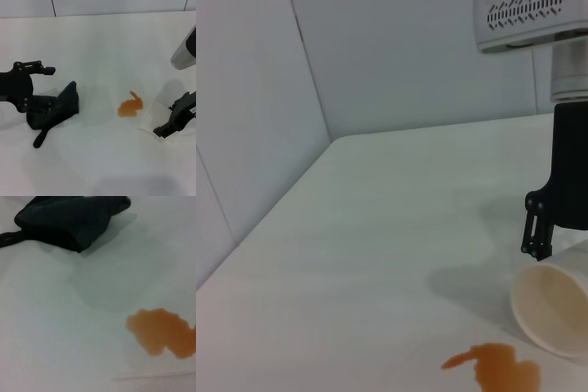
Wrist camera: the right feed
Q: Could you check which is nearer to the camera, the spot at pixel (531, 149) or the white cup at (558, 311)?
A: Should be the white cup at (558, 311).
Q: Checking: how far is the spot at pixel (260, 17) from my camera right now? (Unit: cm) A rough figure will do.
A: Approximately 74 cm.
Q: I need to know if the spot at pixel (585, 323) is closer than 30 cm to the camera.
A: No
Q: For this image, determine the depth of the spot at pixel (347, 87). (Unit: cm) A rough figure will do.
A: It's roughly 90 cm from the lens.
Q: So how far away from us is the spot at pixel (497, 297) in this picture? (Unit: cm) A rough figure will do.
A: The depth is 45 cm.
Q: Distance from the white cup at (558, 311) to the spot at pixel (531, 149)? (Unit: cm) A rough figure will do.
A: The distance is about 40 cm.
